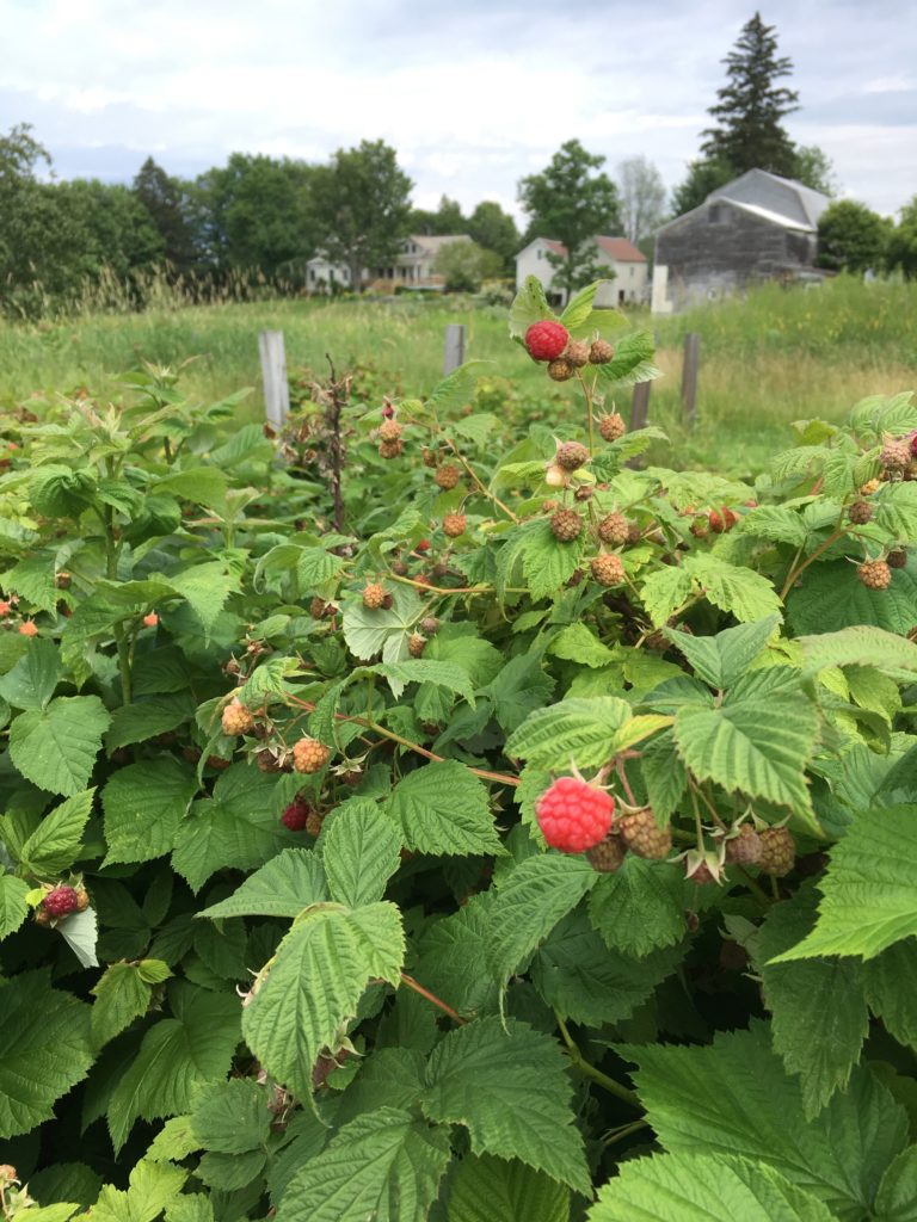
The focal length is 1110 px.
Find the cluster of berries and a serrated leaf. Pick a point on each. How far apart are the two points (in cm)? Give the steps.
Cluster of berries: pixel (644, 834), depth ≈ 29.4 cm
Serrated leaf: pixel (812, 1006), depth ≈ 29.9 cm
Gap in the image plane ≈ 6.6 cm
Depth gap = 29.9 − 29.4 = 0.5 cm
Distance = √(gap in the image plane² + depth gap²) = √(6.6² + 0.5²) = 6.6 cm
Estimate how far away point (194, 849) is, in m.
0.32
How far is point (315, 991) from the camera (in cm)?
29.9
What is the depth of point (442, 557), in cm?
32.9
